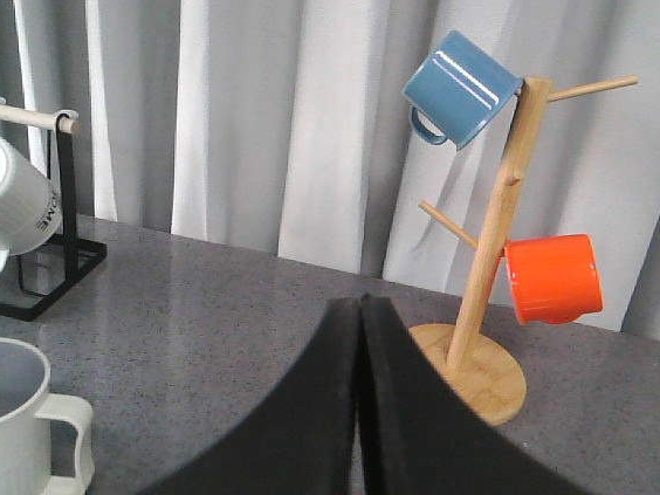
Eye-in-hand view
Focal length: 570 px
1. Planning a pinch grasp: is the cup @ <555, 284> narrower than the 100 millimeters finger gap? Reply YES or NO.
YES
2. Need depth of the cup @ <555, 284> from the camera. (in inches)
18.5
